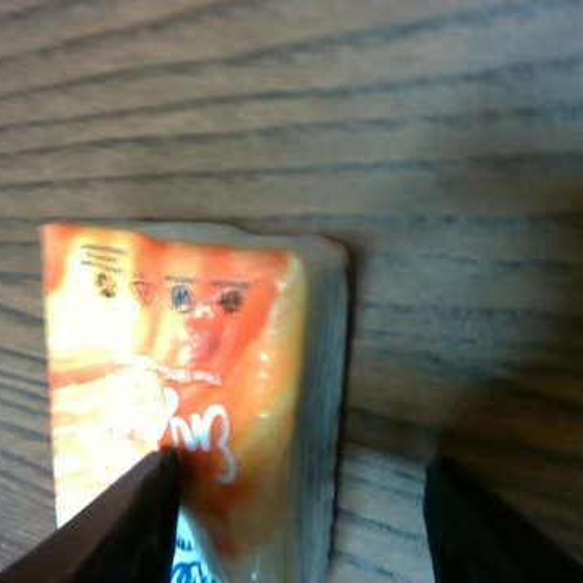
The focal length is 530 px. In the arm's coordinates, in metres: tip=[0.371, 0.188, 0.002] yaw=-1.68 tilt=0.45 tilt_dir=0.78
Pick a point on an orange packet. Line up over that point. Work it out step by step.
Orange packet: pixel (195, 308)
Going straight down, the gripper lands at: (306, 482)
Offset right in the image ≈ -0.013 m
Offset up in the image ≈ 0.034 m
Image right, in the arm's axes = (cos(yaw), sin(yaw)) = (cos(-1.68), sin(-1.68)) = (-0.109, -0.994)
Image up, in the arm's axes = (-sin(yaw), cos(yaw)) = (0.994, -0.109)
Move = offset right × image right + offset up × image up = -0.013 × (-0.109, -0.994) + 0.034 × (0.994, -0.109) = (0.035, 0.009) m
Target = tip + move = (0.371, 0.188) + (0.035, 0.009) = (0.406, 0.197) m
Length of the move = √(0.035² + 0.009²) = 0.036 m
Lined up before moving (within 0.02 m)? 0.036 ≥ 0.02, so no
